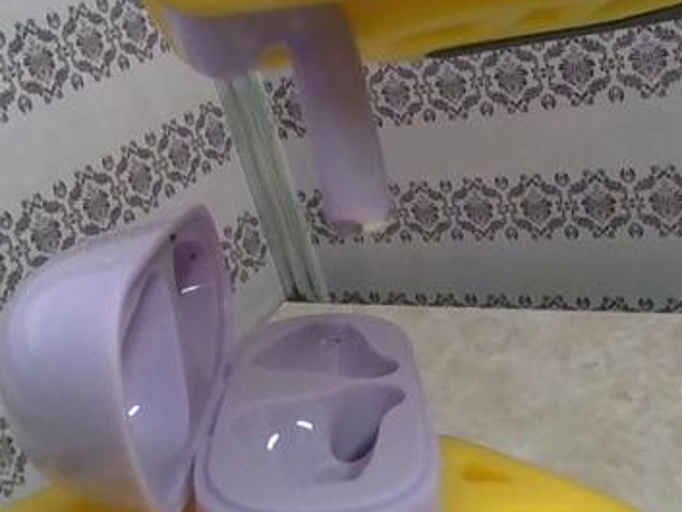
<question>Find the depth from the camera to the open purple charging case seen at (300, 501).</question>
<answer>Approximately 5.7 centimetres</answer>
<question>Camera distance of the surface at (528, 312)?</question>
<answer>Approximately 70.9 centimetres</answer>
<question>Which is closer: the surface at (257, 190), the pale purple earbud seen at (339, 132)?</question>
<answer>The pale purple earbud seen at (339, 132)</answer>
